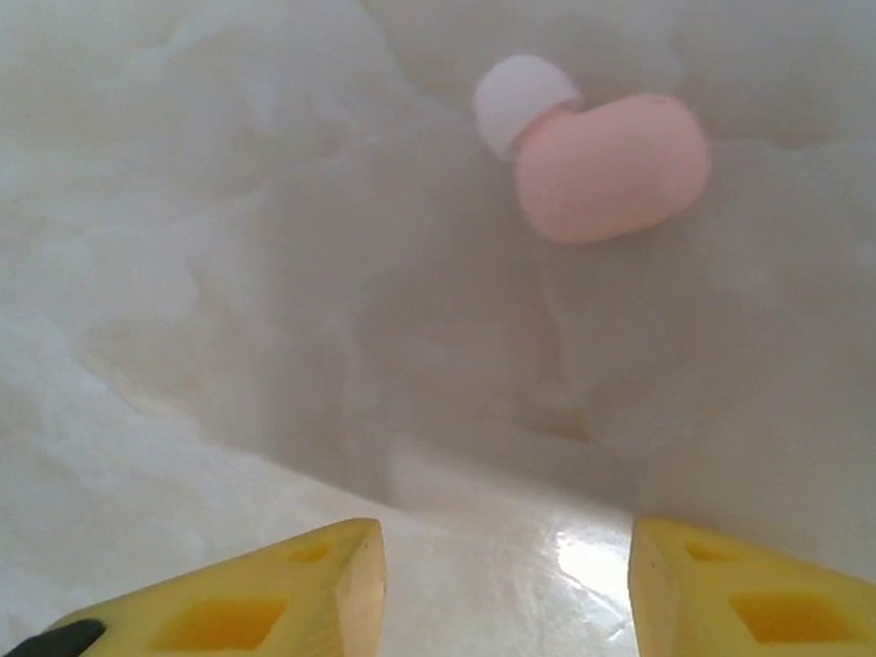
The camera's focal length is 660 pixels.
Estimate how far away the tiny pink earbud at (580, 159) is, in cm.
8.3
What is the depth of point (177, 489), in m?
0.113
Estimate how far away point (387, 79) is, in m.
0.087
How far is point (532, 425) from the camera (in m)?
0.093
